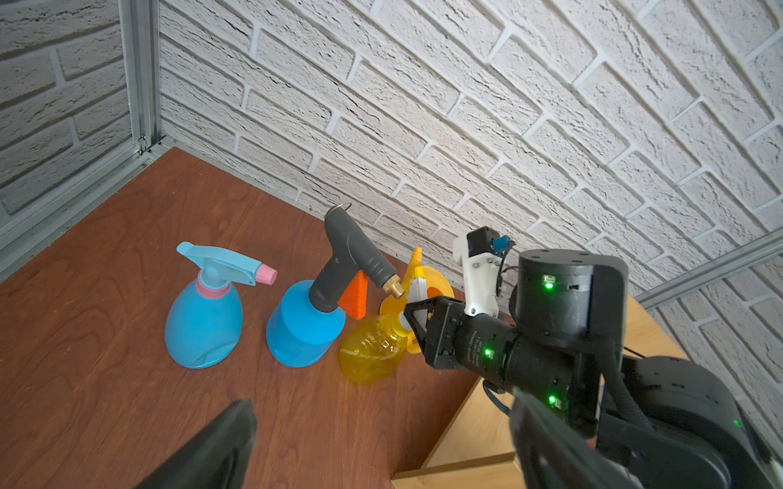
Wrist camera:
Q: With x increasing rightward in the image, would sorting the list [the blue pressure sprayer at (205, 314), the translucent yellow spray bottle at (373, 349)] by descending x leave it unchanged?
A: no
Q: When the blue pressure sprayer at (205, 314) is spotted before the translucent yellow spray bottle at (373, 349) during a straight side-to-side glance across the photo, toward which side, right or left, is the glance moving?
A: right
